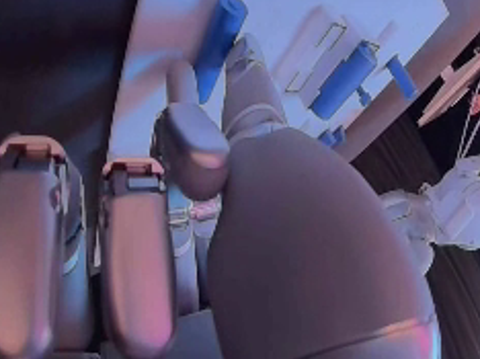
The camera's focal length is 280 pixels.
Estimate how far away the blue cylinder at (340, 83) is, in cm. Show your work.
Physical size ≈ 6.1 cm
Edges: (314, 110), (374, 51)
Size in pixels = sqrt((374 - 314)^2 + (110 - 51)^2) = 84 px
Depth = focal length * physical size / size in pixels = 280 * 6.1 / 84 = 20.3 cm
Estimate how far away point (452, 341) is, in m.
1.323
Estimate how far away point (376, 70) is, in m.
0.286
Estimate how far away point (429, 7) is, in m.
0.252
